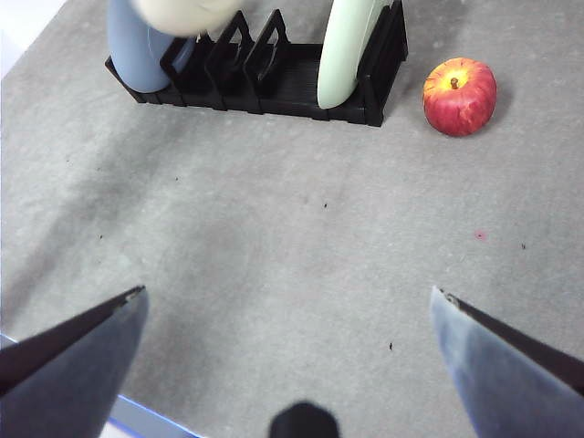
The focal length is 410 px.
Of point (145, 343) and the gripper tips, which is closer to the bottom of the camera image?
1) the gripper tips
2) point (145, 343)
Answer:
2
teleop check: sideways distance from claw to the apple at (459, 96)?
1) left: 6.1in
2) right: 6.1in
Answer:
2
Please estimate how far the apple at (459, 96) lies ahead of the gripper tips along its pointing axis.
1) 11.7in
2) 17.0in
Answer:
1
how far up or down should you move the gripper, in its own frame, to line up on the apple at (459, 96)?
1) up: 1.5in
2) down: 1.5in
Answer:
1
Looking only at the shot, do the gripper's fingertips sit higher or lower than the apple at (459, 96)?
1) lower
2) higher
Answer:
1
